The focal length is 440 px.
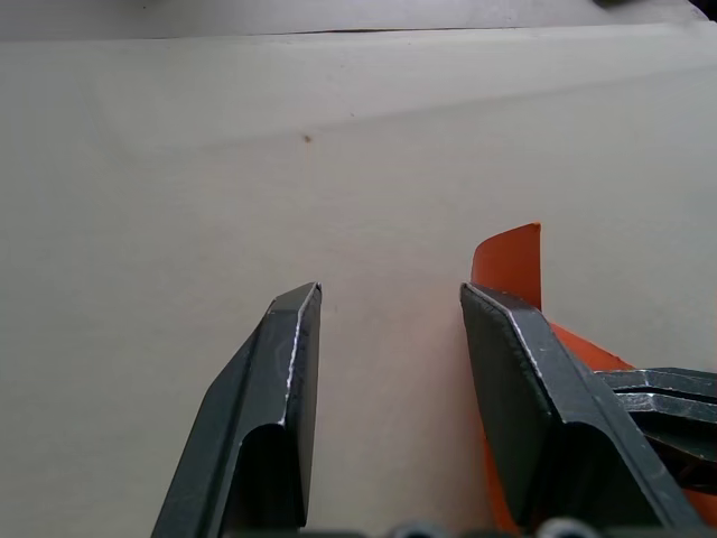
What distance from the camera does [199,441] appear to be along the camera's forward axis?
0.199 ft

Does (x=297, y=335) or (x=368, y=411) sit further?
(x=368, y=411)

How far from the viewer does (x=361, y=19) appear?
0.210m

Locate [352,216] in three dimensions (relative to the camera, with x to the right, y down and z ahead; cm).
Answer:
(-0.2, -1.7, 14.5)

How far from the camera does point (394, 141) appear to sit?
174 millimetres

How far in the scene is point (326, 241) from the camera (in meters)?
0.136

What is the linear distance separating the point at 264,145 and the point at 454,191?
2.83 inches

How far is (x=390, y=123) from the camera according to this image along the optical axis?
0.586 feet

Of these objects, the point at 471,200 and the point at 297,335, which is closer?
the point at 297,335

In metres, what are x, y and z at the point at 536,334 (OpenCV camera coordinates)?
(0.028, 0.011, 0.071)

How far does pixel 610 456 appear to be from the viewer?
0.188ft

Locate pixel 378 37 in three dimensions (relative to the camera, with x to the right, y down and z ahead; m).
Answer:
(0.009, -0.109, 0.209)

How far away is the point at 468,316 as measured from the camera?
10.0 centimetres

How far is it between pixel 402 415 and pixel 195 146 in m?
0.104

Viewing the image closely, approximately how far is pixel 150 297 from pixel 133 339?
0.038ft

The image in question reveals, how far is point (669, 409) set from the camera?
3.92 inches

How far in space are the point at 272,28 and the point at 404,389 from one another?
0.158m

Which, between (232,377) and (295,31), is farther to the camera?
(295,31)

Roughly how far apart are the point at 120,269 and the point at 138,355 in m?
0.024

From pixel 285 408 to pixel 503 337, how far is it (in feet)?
0.122

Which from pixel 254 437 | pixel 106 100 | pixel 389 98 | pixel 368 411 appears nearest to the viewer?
pixel 254 437

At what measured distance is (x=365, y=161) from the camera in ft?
0.535

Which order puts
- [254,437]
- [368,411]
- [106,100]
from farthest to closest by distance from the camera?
[106,100], [368,411], [254,437]
